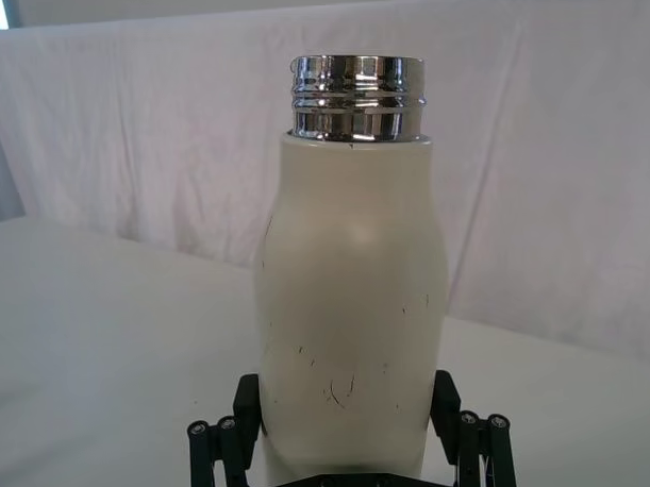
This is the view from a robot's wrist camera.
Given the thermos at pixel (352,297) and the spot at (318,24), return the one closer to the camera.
The thermos at pixel (352,297) is nearer.

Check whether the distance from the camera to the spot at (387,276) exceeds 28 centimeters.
No.

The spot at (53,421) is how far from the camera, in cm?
Around 28.7 centimeters.

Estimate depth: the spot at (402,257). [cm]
It's about 11.7 centimeters away.

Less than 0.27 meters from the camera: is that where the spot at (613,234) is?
No.

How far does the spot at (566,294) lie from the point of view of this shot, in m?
0.421 meters or so.

